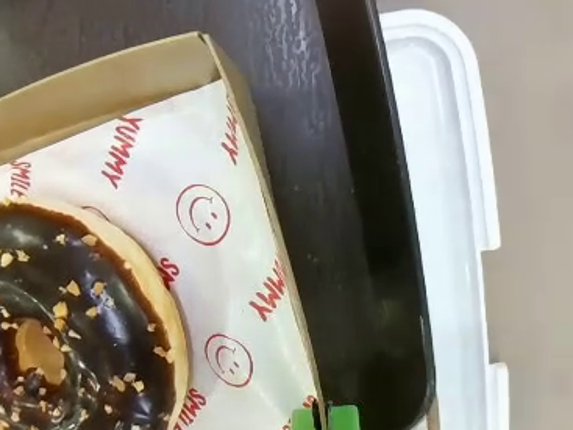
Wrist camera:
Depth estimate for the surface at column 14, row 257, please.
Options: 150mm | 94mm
150mm
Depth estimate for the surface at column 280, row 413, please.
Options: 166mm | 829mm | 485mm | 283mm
166mm
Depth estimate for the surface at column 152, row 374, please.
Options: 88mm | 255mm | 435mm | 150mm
150mm
